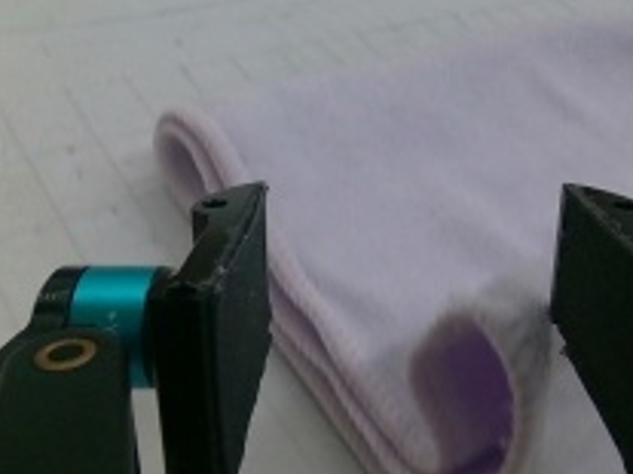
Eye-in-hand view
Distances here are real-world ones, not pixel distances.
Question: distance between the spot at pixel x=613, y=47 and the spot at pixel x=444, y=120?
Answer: 9.7 cm

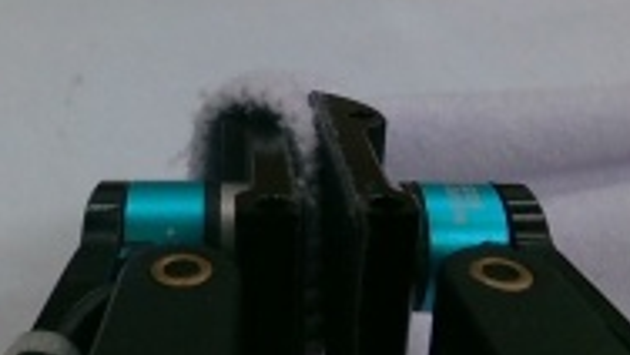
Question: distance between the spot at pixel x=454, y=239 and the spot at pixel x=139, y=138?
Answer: 10.2 cm

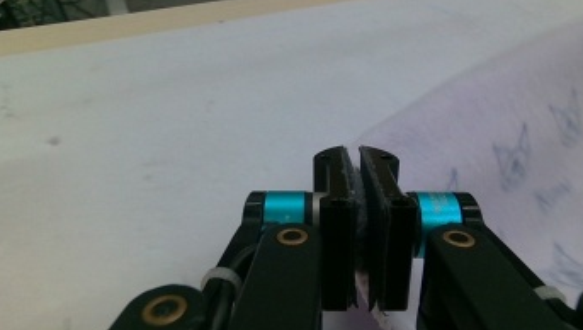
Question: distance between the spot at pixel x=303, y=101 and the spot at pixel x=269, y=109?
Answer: 2.2 cm

